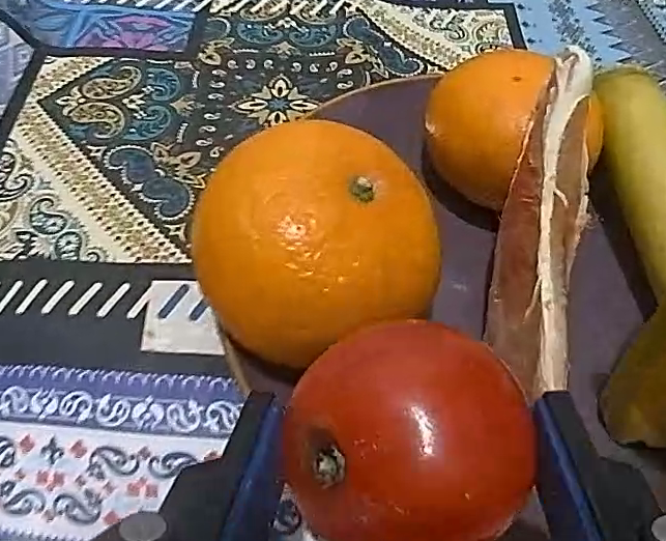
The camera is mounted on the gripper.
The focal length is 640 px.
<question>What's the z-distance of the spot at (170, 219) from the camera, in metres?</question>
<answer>That's 0.221 metres.</answer>
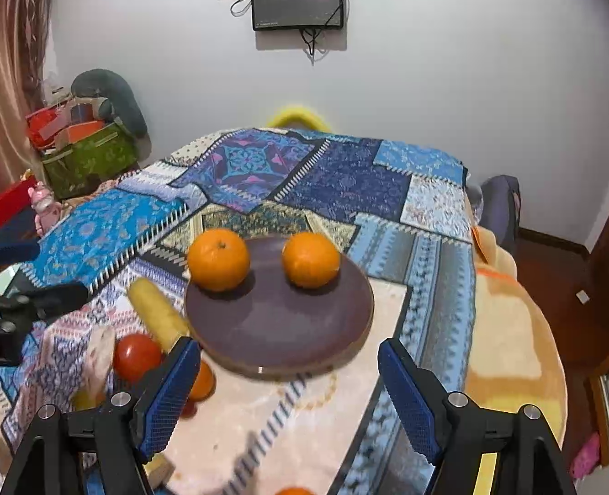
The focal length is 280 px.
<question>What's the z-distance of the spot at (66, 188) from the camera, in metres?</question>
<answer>That's 1.144 metres.</answer>
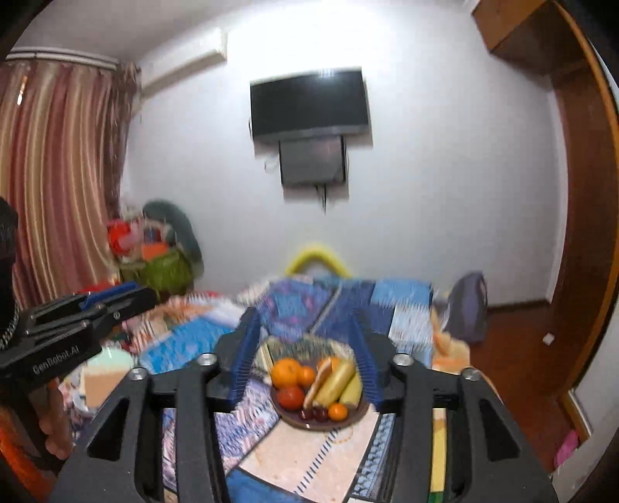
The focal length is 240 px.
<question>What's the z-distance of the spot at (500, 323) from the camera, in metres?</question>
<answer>That's 1.296 metres.</answer>
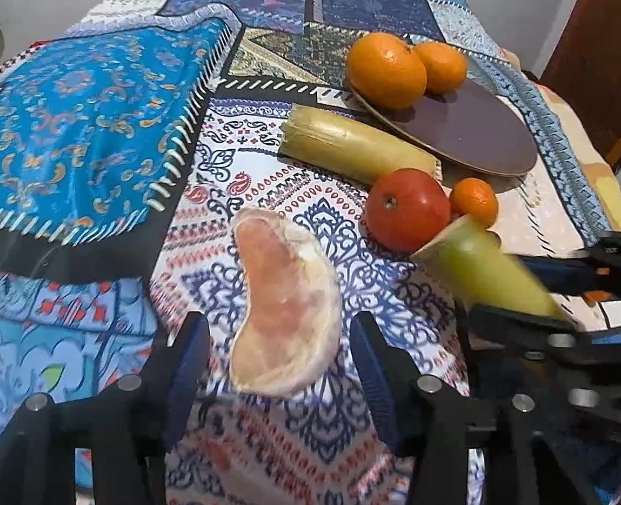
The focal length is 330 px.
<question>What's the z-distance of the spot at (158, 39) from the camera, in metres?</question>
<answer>That's 0.252 metres.</answer>
